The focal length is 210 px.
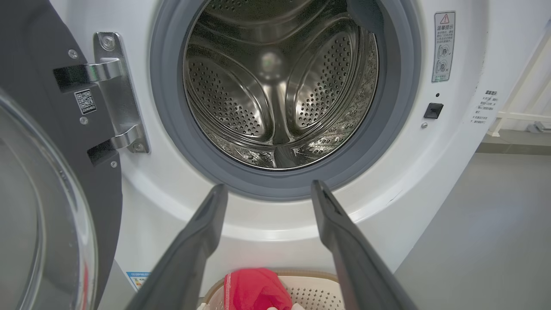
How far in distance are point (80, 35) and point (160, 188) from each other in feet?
0.617

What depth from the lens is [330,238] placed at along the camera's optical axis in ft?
0.253

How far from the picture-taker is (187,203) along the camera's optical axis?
0.302 metres

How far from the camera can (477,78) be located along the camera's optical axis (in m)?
0.241

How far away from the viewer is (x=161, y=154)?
259 mm

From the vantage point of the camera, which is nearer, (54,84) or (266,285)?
(54,84)

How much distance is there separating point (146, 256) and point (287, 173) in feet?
0.872

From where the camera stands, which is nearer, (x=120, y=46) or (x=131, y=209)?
(x=120, y=46)

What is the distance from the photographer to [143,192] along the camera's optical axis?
0.264 m

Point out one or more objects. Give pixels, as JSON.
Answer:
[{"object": "steel drum", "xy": [279, 91]}]

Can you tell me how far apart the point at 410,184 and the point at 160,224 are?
0.378 meters

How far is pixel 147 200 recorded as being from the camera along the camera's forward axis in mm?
270

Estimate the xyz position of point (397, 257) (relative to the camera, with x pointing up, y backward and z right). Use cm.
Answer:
(-22.5, -42.7, 25.8)

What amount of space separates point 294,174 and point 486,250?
27.77 inches

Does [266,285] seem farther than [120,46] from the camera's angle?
Yes

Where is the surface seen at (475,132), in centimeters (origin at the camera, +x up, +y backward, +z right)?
(2.3, -28.1, 28.2)

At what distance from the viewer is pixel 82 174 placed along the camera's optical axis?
0.565ft

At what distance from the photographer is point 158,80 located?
0.702 feet
